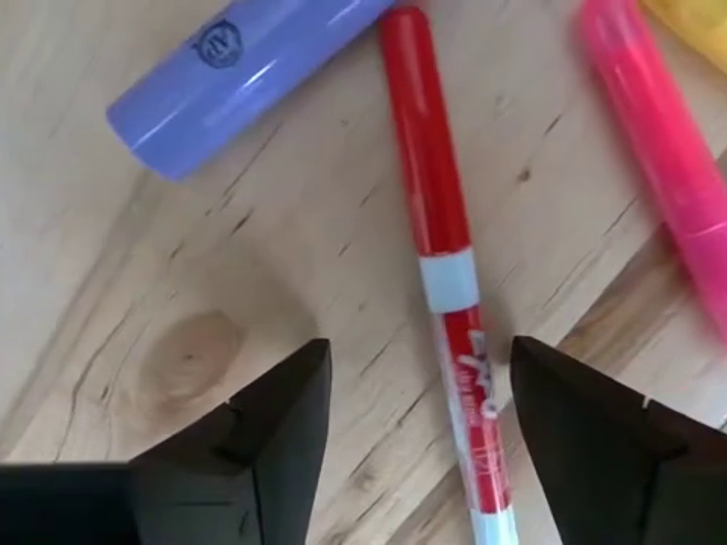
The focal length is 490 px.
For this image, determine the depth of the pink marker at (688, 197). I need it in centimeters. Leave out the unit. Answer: 9
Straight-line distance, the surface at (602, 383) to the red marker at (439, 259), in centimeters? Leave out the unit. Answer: 3
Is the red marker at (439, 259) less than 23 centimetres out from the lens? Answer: yes
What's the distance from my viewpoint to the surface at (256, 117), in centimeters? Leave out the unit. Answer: 9
